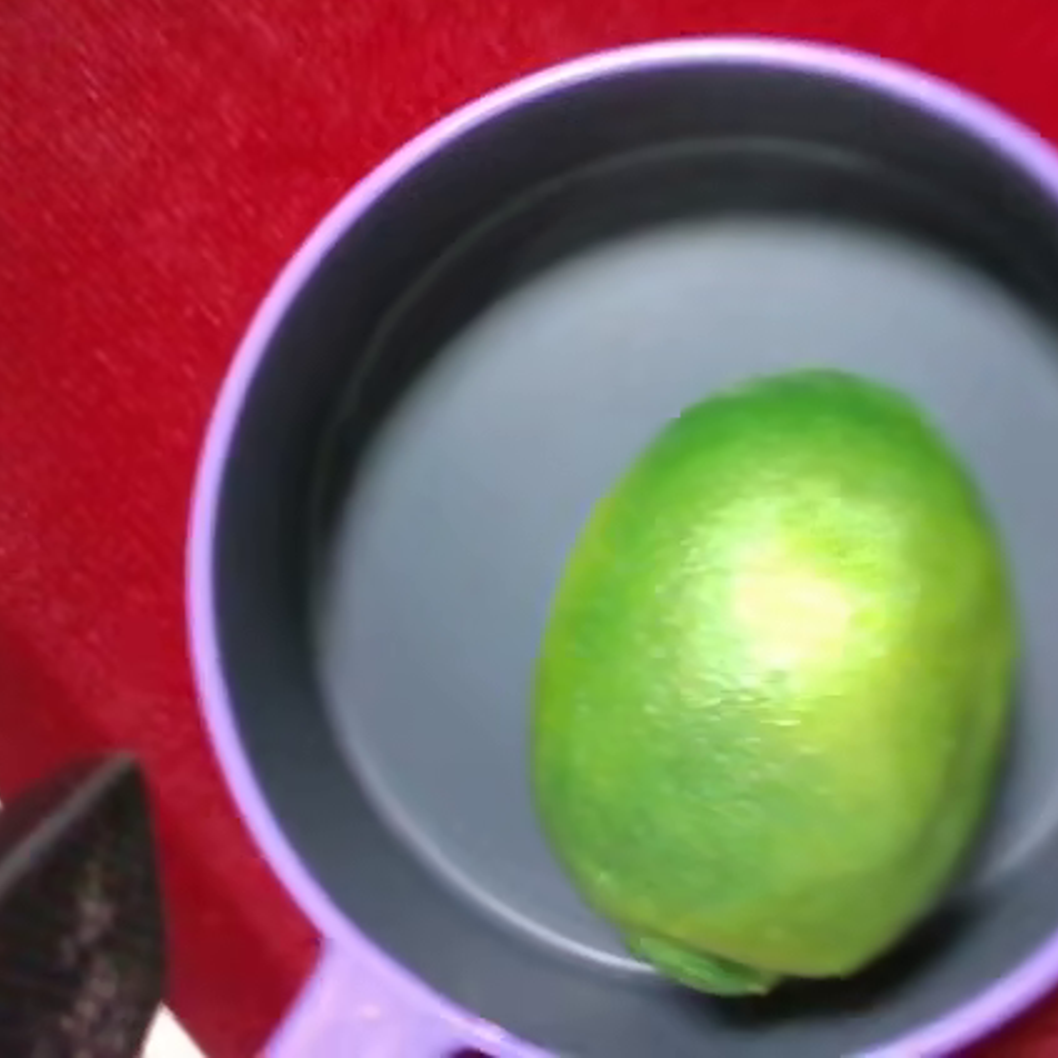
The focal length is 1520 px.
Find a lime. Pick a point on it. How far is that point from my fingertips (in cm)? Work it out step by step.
Where the fingertips would meet: pixel (717, 841), depth ≈ 12.0 cm
Lime: pixel (769, 669), depth ≈ 18.5 cm
Ahead = object depth - fingertip depth = 18.5 - 12.0 = 6.5 cm
Right of the fingertips ≈ 0.8 cm
Down from the fingertips ≈ -0.5 cm
Straight-line distance = sqrt(ahead^2 + right^2 + down^2) = sqrt(6.5^2 + 0.8^2 + (-0.5)^2) = 6.6 cm
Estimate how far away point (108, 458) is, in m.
0.26
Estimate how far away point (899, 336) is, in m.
0.24
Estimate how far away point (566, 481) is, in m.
0.25
